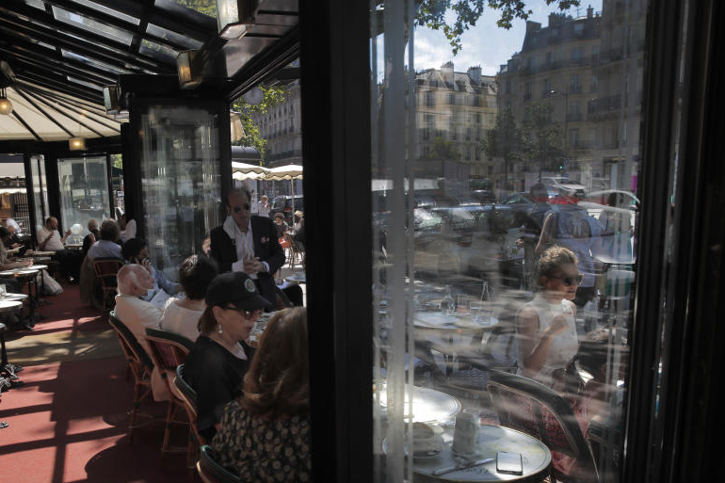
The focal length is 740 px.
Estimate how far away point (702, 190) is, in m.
1.797
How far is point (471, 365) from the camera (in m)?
1.972
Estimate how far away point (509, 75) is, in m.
1.869
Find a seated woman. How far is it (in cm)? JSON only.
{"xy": [273, 417], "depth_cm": 257.3}
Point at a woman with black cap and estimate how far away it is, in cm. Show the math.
Position in the image: (222, 346)
Endpoints: (201, 434), (239, 272)
Span in the image = sqrt((239 - 201)^2 + (434 - 272)^2) = 166 px
Physical span ≈ 78.9 cm
Distance = focal length * physical span / span in the image = 740 * 78.9 / 166 = 351.7 cm
